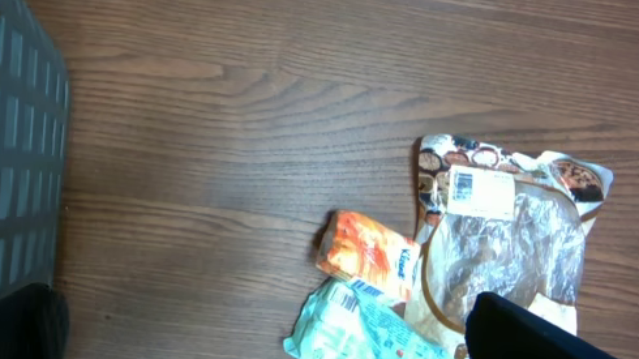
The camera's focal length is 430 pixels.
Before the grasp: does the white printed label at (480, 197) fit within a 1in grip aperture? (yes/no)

no

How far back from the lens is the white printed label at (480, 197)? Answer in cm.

~34.2cm

